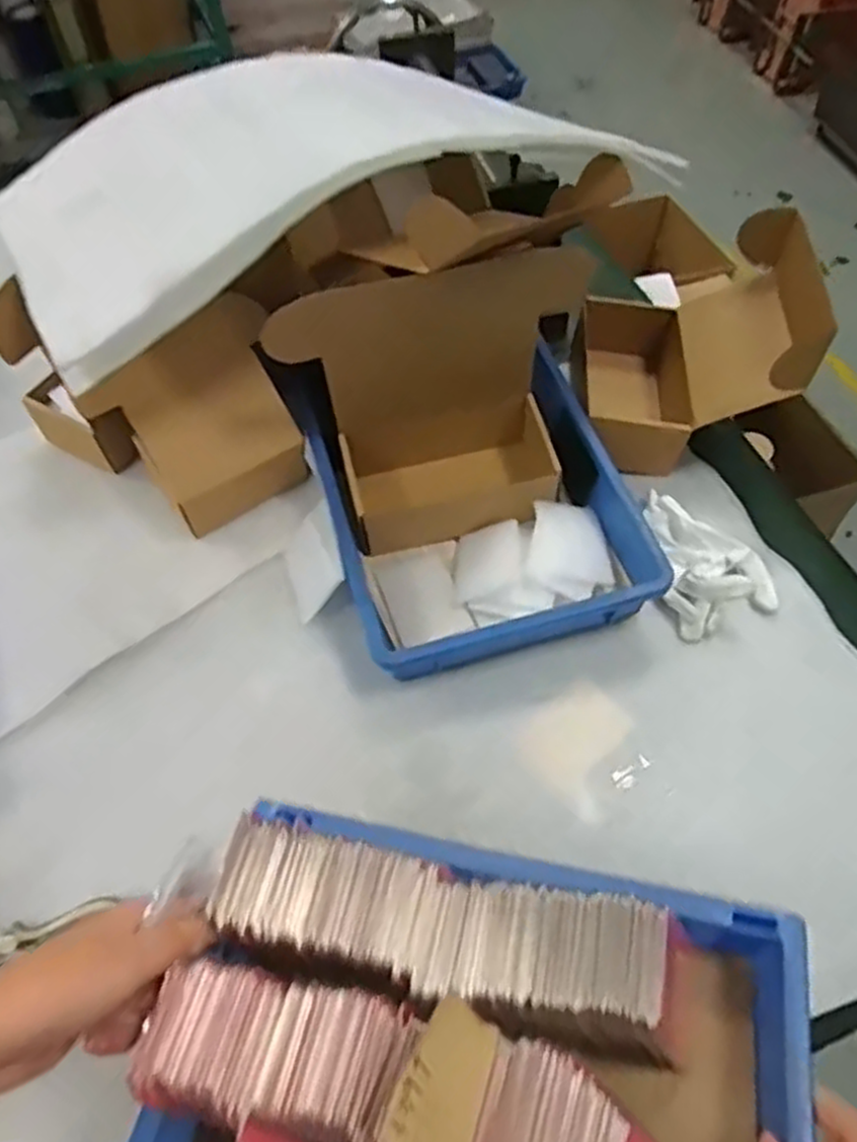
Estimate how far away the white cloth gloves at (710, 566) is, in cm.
67.5
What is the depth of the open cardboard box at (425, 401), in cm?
63.9
